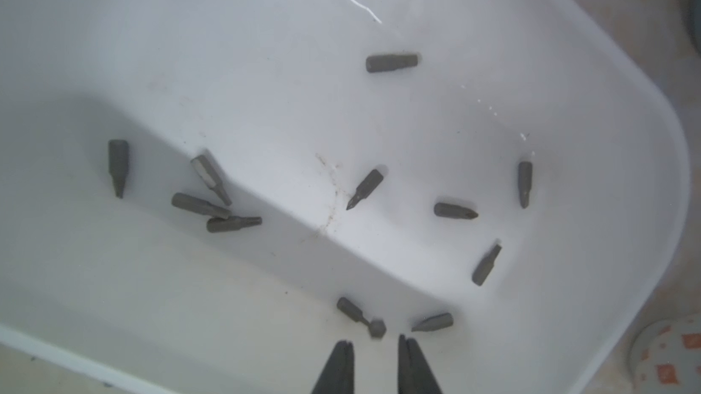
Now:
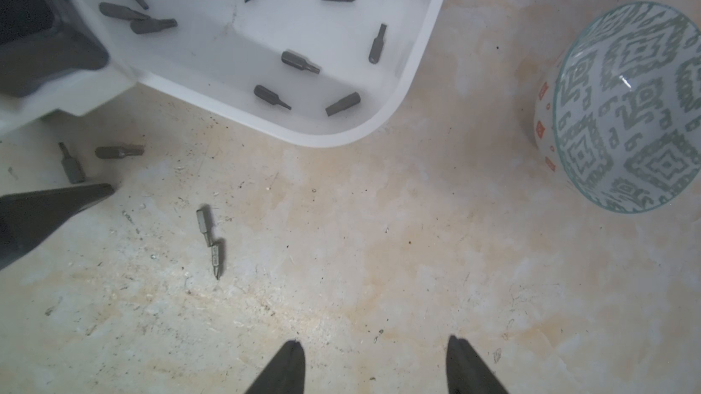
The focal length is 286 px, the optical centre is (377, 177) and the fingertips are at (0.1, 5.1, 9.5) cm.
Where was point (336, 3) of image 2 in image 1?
[452, 220]
